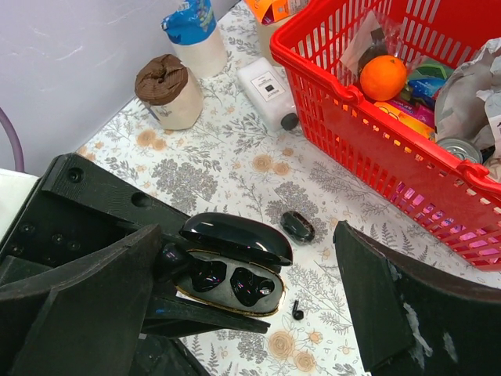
Question: Find the left/right offset of the glossy black earbud at (251, 287) relative to the tips of the gripper. Answer in millimetres. Tell me briefly.
Answer: About 2 mm right, I think.

Question: State the distance between the gripper fingertips and the lid at (243, 239). Answer in millimetres. Tell me briefly.
Answer: Close to 16 mm.

